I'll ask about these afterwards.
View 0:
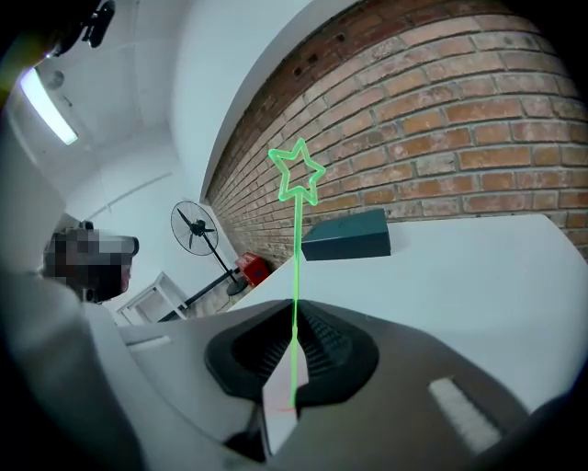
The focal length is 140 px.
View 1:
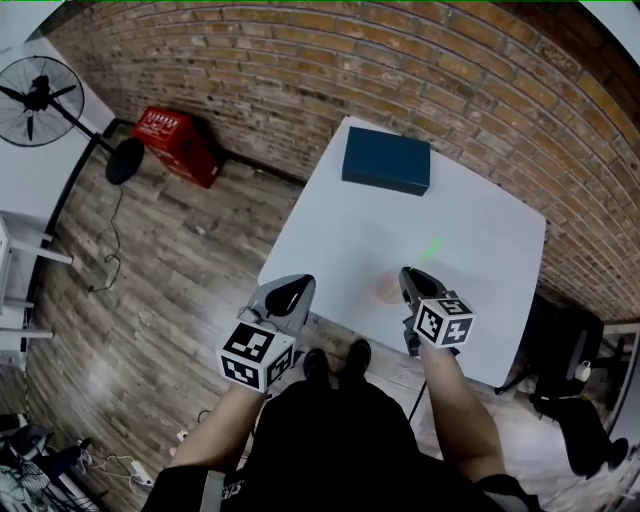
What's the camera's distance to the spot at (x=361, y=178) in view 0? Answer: The camera is 41.4 cm from the spot at (x=361, y=178) in view 0.
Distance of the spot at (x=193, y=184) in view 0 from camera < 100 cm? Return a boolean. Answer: False
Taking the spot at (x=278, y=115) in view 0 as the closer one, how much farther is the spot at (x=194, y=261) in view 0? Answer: About 152.5 cm.
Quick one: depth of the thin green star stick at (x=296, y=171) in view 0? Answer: Close to 58.6 cm.
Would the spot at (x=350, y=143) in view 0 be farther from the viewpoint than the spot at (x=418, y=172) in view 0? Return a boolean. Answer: True
